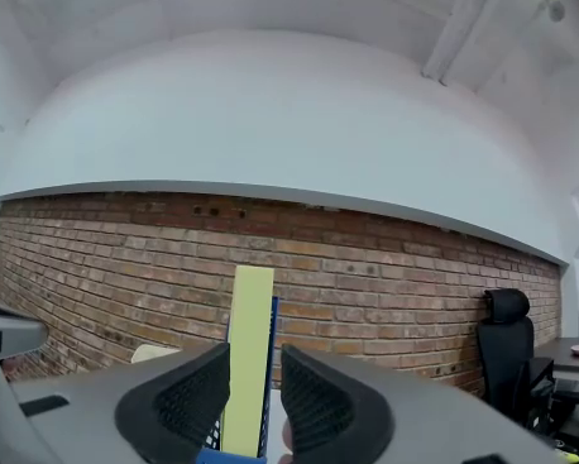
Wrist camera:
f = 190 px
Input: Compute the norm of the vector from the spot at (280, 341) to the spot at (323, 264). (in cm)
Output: 32.1 cm
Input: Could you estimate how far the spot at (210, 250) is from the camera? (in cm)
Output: 68.2 cm
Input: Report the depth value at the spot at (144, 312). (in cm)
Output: 56.0 cm
